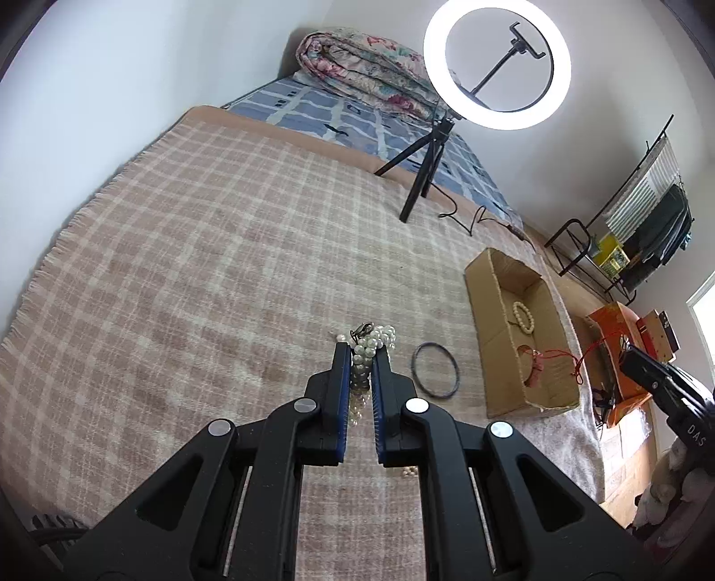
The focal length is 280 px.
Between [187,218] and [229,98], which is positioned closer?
[187,218]

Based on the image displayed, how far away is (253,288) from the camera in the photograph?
0.885 feet

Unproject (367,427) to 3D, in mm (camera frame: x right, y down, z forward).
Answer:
(8, 136, 232)

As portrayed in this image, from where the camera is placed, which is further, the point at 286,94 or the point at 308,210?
the point at 286,94

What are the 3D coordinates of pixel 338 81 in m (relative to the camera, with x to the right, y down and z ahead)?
(-0.080, -0.814, 0.905)

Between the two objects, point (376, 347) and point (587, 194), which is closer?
point (376, 347)

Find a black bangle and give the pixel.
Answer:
[435, 369]

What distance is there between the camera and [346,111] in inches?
32.30

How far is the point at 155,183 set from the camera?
290 mm

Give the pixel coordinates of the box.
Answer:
(484, 322)

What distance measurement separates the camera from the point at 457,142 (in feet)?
4.129

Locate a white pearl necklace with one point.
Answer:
(375, 337)

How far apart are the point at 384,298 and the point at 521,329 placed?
26.9 centimetres

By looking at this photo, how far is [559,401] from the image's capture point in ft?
1.040

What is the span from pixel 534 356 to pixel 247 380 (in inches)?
12.99

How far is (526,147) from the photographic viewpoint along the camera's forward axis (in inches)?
58.04

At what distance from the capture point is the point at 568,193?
1663mm

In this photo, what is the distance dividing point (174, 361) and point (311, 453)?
19.5 cm

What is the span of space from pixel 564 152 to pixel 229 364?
2.251 metres

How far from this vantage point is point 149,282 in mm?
219
